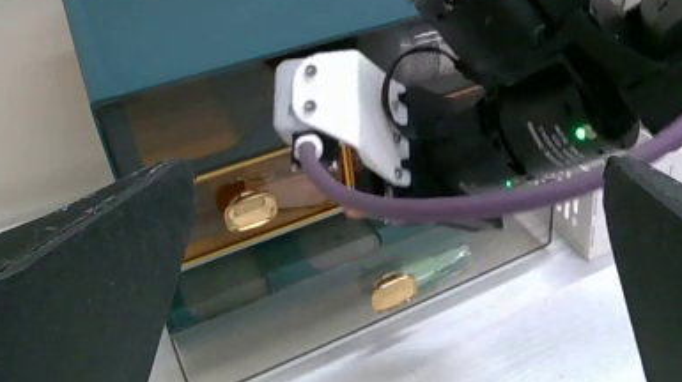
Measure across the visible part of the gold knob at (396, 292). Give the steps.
Physical size ≈ 3.6 cm
Edges: (372, 292), (417, 292)
Size in the image = 417 - 372 = 45 px
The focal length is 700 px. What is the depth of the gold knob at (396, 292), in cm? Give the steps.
Depth = focal length × physical size / size in the image = 700 × 3.6 / 45 = 56.0 cm
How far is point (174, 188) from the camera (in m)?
0.141
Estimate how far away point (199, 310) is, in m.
0.533
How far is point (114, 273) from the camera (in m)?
0.113
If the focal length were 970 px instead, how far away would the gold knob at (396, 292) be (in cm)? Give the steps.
Depth = focal length × physical size / size in the image = 970 × 3.6 / 45 = 77.6 cm
